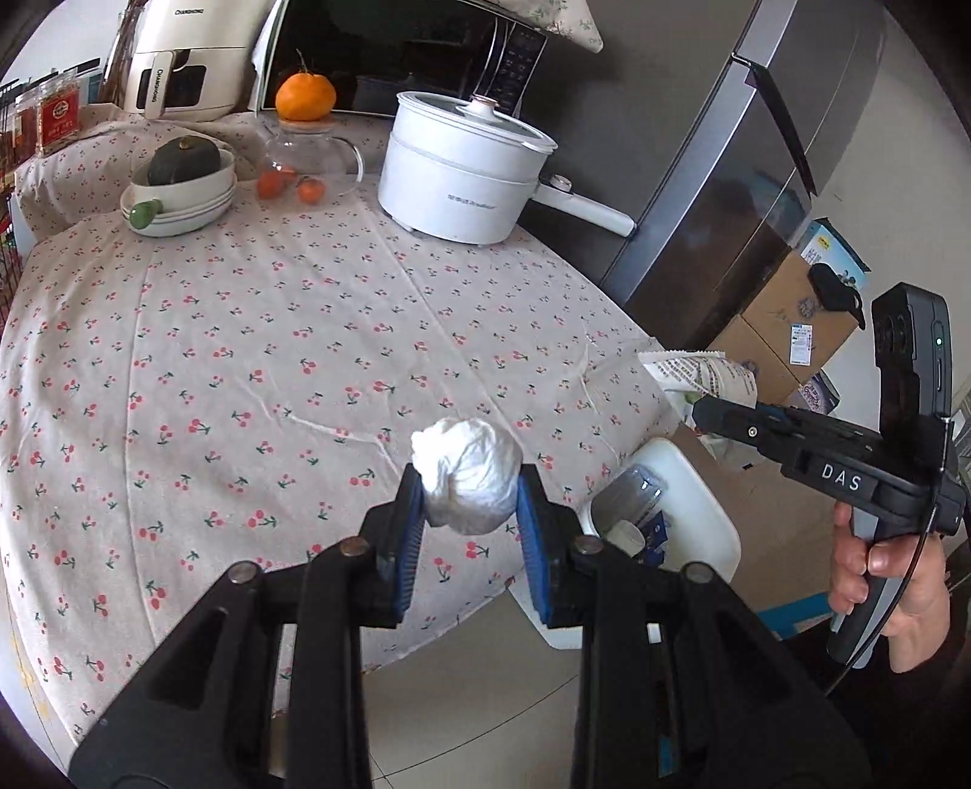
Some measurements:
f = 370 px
[request] If the camera stays put, does the white trash bin seen at (698,504) need to go right or left to end up horizontally centred?
[reply] left
[request] Against the white trash bin seen at (698,504), is the crumpled white paper ball positioned right or left in this shot?
[reply] left
[request] Is the width of the crumpled white paper ball smaller than 20 millimeters?
[reply] no
[request] If the crumpled white paper ball were pushed to the white trash bin seen at (698,504), would it move closer to the viewer or farther from the viewer?
[reply] farther
